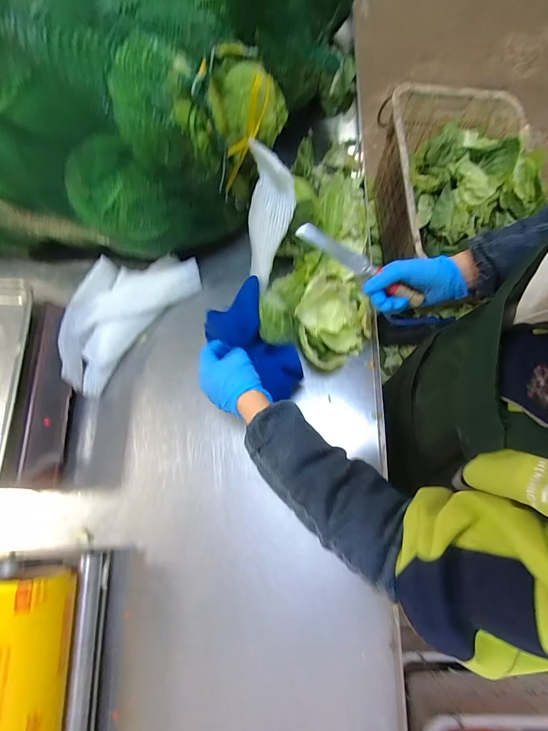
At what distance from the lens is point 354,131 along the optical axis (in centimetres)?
87.9

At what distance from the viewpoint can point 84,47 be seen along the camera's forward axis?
49.8 cm

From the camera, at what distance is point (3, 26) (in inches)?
18.59

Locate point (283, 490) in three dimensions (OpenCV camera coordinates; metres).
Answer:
(0.013, 0.145, 0.357)

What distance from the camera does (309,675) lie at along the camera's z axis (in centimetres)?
47.4

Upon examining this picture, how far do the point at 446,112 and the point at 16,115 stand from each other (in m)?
1.328

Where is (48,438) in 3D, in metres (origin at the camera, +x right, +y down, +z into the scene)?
(-0.378, 0.139, 0.610)

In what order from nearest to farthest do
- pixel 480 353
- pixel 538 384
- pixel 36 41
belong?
pixel 538 384
pixel 480 353
pixel 36 41

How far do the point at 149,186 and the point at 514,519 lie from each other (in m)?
0.600

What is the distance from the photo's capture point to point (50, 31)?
48.0 centimetres

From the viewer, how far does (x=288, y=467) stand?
14.16 inches

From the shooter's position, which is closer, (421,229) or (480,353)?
(480,353)

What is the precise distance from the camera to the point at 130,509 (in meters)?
0.585

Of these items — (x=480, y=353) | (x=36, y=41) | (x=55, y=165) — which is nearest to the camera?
(x=480, y=353)

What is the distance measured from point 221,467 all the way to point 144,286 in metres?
0.359

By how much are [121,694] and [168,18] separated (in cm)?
97.7

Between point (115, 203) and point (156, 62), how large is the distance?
0.173 metres

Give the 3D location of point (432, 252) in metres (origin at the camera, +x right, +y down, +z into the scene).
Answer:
(0.508, -0.331, 1.069)

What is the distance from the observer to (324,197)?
0.748m

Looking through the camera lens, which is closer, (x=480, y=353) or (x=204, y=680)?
(x=480, y=353)

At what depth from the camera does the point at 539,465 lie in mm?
176

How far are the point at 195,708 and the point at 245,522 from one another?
0.989 feet

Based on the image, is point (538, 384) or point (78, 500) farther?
point (78, 500)
